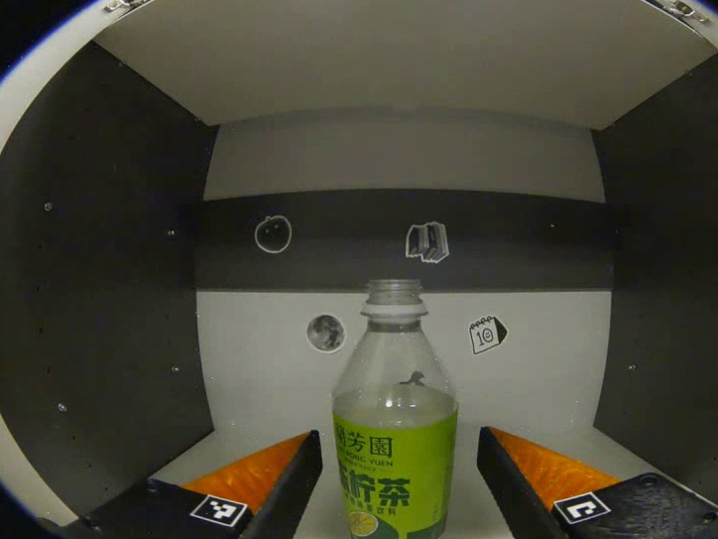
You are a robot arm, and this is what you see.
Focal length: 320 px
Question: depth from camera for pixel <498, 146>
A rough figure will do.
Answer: 12 in.

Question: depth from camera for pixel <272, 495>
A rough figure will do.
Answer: 3 in.

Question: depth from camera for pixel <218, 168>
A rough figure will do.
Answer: 12 in.

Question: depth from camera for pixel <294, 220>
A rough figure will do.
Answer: 12 in.

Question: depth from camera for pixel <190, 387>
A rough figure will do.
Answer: 11 in.

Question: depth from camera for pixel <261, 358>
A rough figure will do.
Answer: 12 in.

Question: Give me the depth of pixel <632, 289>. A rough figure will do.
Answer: 10 in.

